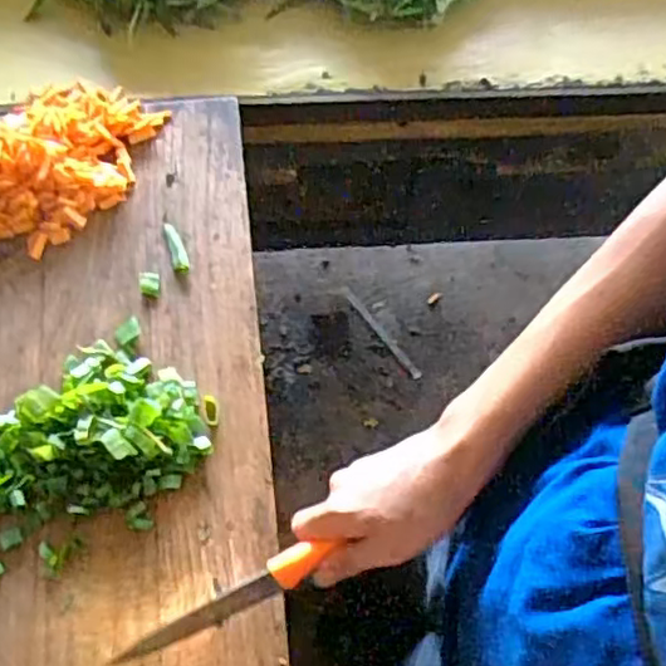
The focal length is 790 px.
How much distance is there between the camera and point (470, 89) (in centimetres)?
73.5

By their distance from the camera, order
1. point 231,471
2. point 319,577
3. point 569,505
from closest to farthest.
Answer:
point 569,505 → point 319,577 → point 231,471

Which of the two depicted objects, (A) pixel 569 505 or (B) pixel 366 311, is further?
(B) pixel 366 311

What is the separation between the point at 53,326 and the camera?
60.2 centimetres

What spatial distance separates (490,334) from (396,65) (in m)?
0.793

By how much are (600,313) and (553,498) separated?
10.2 cm

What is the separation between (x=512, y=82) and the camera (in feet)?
2.437

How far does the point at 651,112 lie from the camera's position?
31.26 inches

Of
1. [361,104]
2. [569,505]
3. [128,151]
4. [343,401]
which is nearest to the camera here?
[569,505]

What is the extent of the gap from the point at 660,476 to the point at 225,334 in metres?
0.367

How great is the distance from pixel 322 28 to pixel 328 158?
0.137m

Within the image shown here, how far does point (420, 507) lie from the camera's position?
17.73 inches

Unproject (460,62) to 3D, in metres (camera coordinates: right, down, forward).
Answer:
(0.119, -0.254, 0.744)

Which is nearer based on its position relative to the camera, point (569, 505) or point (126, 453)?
point (569, 505)

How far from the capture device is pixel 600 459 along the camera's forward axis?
0.395 m

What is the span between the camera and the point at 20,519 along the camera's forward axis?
0.539 meters

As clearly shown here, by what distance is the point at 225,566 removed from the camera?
53.7 cm

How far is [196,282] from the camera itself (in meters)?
0.617

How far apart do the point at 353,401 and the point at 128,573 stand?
0.895 meters

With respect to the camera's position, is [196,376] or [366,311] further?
[366,311]

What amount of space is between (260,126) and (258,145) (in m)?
0.037

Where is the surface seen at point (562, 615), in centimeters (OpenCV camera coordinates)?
(10.4, 12.8, 36.7)

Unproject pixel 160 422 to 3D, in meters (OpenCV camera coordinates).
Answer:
(-0.122, 0.063, 0.554)
